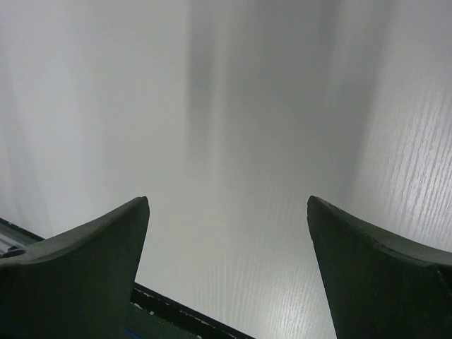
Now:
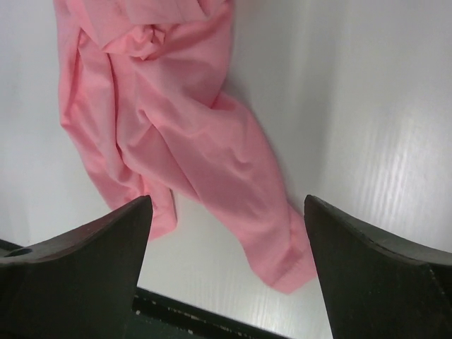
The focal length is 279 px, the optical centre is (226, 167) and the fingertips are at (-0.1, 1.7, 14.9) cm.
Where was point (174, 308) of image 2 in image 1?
[185, 311]
